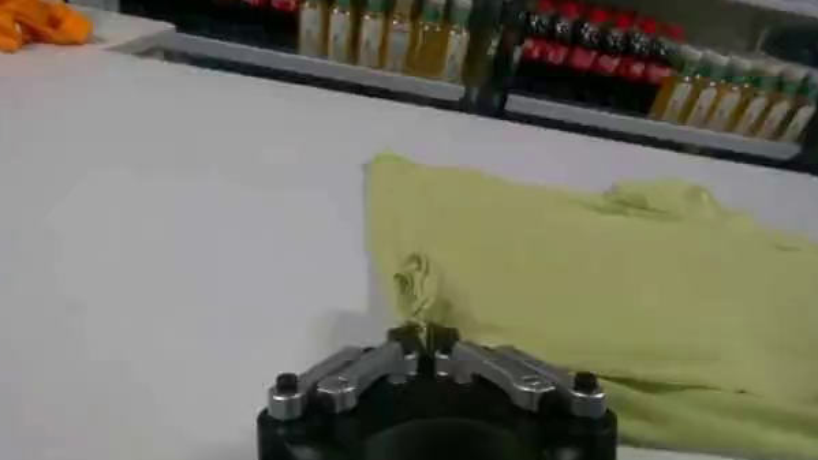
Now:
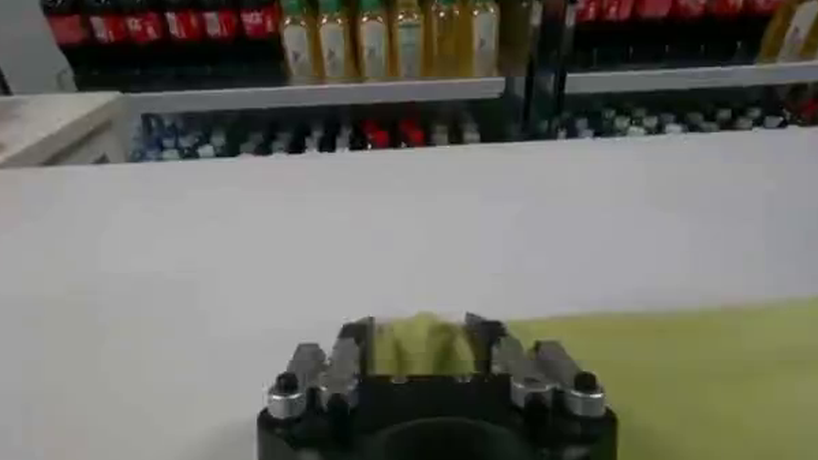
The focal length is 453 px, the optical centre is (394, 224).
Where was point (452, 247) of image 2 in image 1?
[404, 141]
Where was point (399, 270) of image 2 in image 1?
[374, 143]
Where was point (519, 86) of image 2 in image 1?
[474, 96]
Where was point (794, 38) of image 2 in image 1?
[673, 107]
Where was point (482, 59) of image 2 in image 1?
[451, 70]
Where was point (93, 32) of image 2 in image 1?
out of view
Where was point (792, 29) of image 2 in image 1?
[673, 100]
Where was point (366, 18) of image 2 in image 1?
[368, 17]
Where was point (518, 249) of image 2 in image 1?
[439, 149]
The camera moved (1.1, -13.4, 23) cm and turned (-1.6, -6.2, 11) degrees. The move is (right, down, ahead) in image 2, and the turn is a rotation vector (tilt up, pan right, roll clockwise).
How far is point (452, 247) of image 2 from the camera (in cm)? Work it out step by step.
Same point in image 1: (404, 141)
Lens distortion: small
With the camera's turn undone = (404, 141) rotated by (1.6, 6.2, -11) degrees = (436, 122)
Shift in y = 122 − 247 = -125 px
Pixels from centre = 122 − 224 = -102 px
Depth = (focal length × move down − pixels from centre × move ahead) ÷ shift = (453 × (-13.4) − (-102) × 23) ÷ (-125) = (-6070.2 − (-2346)) ÷ (-125) = -3724.2 ÷ (-125) = 29.8 cm
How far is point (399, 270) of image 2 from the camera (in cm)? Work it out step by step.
Same point in image 1: (374, 143)
Lens distortion: small
With the camera's turn undone = (374, 143) rotated by (1.6, 6.2, -11) degrees = (406, 131)
Shift in y = 131 − 270 = -139 px
Pixels from centre = 131 − 224 = -93 px
Depth = (focal length × move down − pixels from centre × move ahead) ÷ shift = (453 × (-13.4) − (-93) × 23) ÷ (-139) = (-6070.2 − (-2139)) ÷ (-139) = -3931.2 ÷ (-139) = 28.3 cm
